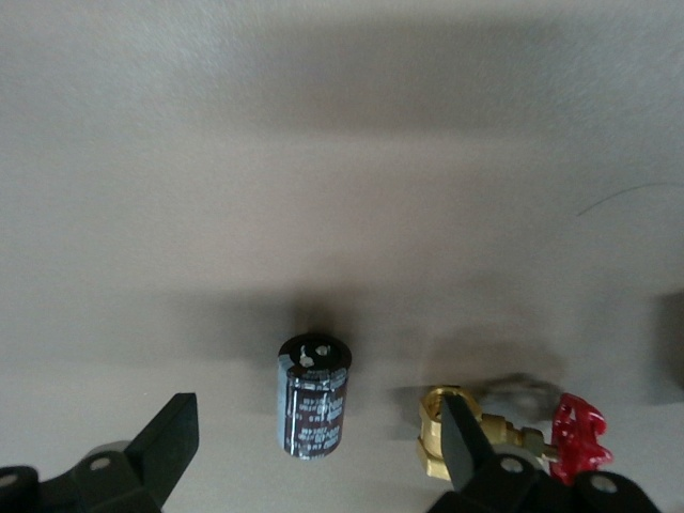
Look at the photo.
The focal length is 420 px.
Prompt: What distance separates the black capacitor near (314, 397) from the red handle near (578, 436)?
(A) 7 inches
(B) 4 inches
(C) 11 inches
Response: B

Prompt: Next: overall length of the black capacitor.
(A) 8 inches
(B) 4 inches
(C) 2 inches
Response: C

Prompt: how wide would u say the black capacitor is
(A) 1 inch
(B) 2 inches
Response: A

